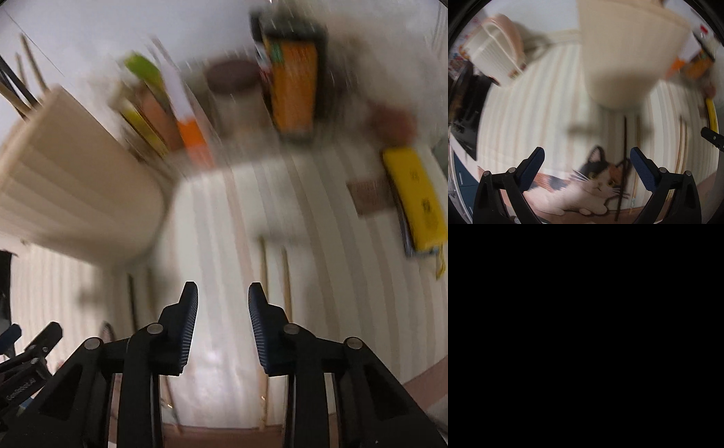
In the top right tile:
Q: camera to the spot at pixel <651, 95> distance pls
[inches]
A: 8.2
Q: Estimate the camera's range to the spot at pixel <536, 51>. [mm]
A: 282
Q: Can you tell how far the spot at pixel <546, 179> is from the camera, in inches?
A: 6.7
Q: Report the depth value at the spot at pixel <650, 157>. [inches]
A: 6.7
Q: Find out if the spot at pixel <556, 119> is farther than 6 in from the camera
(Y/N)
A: Y
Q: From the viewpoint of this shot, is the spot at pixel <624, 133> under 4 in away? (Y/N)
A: N
